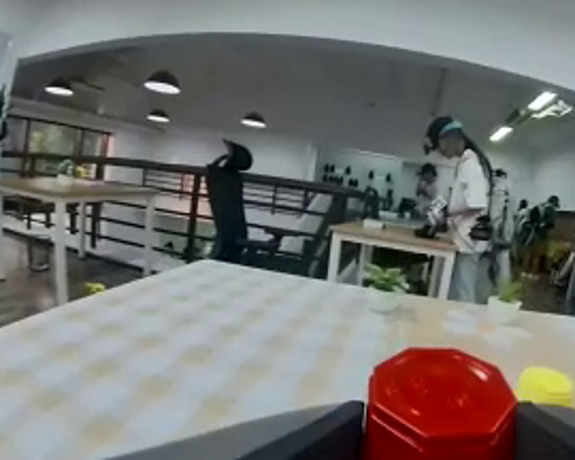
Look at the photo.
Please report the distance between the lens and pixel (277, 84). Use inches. 197.9 inches.
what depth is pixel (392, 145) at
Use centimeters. 442.3 centimeters.
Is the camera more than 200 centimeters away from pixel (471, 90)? Yes.
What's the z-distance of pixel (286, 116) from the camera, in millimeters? 4988 millimeters.
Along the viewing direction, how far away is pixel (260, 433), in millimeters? 77 millimeters.
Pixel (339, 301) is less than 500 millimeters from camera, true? No.
